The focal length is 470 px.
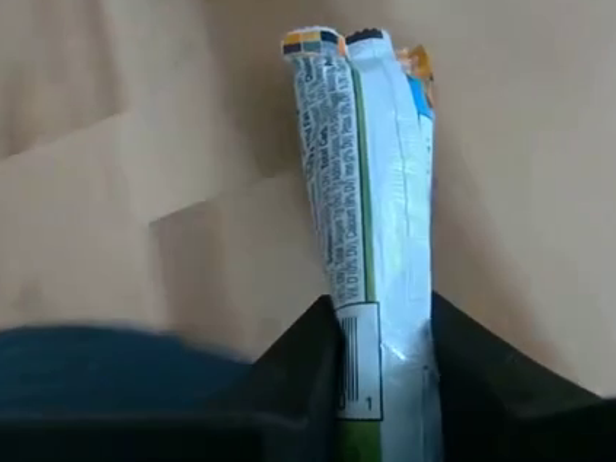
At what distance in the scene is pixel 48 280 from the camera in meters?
0.133

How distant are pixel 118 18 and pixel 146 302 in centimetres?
9.9

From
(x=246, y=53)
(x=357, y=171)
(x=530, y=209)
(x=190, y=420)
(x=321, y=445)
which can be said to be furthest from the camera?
(x=246, y=53)

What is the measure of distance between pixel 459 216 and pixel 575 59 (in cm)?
5.4

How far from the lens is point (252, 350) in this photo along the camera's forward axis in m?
0.115

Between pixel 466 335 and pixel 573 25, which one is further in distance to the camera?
pixel 573 25

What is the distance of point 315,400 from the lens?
2.50 inches

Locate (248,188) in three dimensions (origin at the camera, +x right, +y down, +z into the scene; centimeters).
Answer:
(-1.6, -1.1, 12.9)

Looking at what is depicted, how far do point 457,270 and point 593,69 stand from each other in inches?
2.56

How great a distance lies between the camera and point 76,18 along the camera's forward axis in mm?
164

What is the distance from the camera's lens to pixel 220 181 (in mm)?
132

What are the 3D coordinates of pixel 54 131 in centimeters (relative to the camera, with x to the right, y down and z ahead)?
(-7.9, -3.1, 15.0)

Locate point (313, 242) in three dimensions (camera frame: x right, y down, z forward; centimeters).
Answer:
(0.2, 0.3, 12.0)

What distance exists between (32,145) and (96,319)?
0.208ft

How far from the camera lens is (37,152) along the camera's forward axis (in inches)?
5.87

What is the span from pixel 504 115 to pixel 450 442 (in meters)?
0.082

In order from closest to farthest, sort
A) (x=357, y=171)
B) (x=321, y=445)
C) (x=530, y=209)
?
(x=321, y=445), (x=357, y=171), (x=530, y=209)

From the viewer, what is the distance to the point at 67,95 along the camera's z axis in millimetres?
154

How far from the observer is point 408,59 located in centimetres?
10.2

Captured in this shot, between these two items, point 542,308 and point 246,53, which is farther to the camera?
point 246,53

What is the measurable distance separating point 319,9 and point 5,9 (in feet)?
0.383

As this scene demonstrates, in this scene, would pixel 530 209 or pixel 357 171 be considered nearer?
pixel 357 171

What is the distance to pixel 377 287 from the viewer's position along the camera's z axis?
8.4 cm
